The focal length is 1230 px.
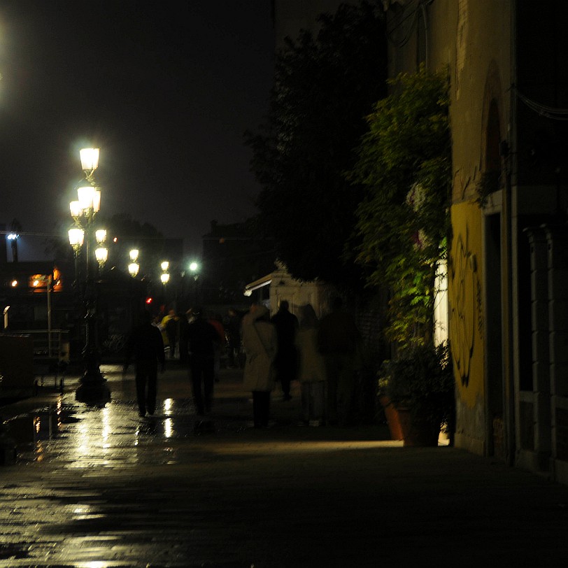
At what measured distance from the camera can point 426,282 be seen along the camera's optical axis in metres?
15.6

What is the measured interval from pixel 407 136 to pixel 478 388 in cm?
449

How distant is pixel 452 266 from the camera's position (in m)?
13.8

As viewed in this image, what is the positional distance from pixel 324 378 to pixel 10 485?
8481 mm

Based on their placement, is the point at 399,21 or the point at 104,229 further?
the point at 104,229

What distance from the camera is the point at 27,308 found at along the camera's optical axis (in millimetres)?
54562

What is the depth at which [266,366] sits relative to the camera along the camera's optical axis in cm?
1720

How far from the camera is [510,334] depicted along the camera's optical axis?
10.9 metres

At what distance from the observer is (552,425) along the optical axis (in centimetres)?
997

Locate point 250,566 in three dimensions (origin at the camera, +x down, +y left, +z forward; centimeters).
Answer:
(145, 17, 630)

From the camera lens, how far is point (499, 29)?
1123cm

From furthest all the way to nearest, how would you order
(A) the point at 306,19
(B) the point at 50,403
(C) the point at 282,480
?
1. (A) the point at 306,19
2. (B) the point at 50,403
3. (C) the point at 282,480

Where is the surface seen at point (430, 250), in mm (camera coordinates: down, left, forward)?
(-406, -1754, 14734)

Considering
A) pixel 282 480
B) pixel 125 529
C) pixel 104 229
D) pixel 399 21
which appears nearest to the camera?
pixel 125 529

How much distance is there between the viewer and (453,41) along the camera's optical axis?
1402cm

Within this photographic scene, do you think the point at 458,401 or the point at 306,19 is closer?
the point at 458,401

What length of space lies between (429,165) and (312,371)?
440 centimetres

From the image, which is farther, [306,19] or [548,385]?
[306,19]

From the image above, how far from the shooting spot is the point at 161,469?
1108cm

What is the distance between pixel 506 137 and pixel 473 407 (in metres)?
3.06

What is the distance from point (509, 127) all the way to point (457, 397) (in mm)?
3777

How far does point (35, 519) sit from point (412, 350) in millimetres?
7222

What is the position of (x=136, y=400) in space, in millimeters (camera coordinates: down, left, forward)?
(2246, 2853, 23750)
